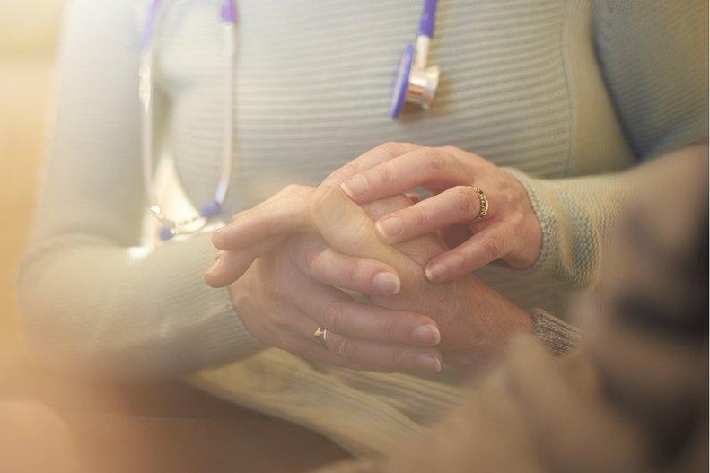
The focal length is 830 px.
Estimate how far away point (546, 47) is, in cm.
53.9
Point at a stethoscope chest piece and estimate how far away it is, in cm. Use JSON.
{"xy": [413, 83], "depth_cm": 50.6}
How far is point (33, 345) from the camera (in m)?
0.597
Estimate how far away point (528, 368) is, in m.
0.402
